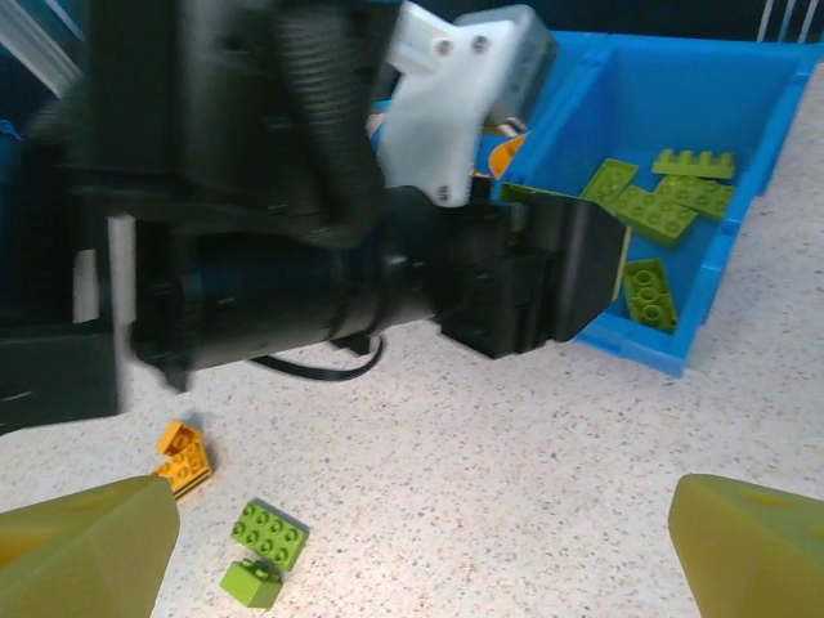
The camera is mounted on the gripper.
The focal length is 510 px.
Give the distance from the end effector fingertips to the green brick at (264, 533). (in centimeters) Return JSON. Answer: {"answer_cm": 36.8}
